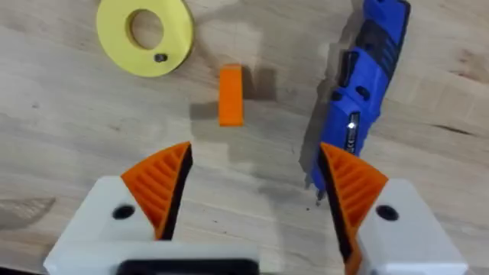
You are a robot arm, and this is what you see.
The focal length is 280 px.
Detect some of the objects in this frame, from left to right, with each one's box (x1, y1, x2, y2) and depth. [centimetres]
- yellow ring: [96, 0, 193, 77]; 26.2 cm
- orange block: [219, 64, 243, 126]; 23.4 cm
- blue electric screwdriver: [311, 0, 410, 204]; 26.8 cm

